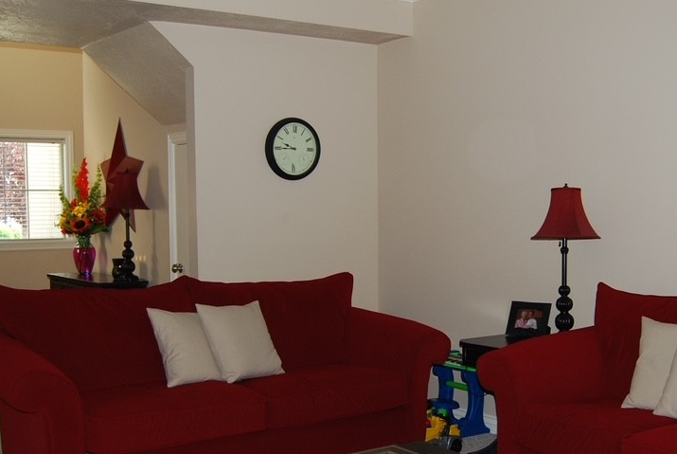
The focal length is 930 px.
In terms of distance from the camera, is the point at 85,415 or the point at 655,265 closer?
the point at 85,415

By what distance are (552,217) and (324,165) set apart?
6.27ft

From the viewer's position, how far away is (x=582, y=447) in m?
3.65

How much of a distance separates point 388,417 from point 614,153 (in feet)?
5.91

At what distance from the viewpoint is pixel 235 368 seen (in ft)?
14.8

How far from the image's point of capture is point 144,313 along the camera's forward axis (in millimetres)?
4631

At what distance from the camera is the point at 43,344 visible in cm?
432

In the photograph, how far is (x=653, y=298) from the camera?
13.9 ft

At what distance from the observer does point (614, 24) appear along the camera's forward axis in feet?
15.8

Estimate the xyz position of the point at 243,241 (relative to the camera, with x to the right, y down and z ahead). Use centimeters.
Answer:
(-59, 9, 582)

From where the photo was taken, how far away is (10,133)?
8.31m

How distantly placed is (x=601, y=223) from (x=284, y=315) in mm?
1755

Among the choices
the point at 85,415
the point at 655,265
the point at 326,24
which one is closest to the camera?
the point at 85,415

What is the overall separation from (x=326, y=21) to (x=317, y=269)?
1572 millimetres

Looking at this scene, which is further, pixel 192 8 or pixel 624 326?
pixel 192 8

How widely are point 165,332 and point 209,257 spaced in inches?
49.2

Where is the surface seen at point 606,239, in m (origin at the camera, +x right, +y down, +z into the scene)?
(1.41, 0.06, 4.84)

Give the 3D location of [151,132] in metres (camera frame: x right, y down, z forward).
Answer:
(-1.38, -0.69, 6.99)

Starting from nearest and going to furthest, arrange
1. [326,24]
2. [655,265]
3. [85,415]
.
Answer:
[85,415] → [655,265] → [326,24]

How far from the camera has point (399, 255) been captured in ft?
20.4

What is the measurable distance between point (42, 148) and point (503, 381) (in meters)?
5.80

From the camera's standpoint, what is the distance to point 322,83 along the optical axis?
6.12 metres
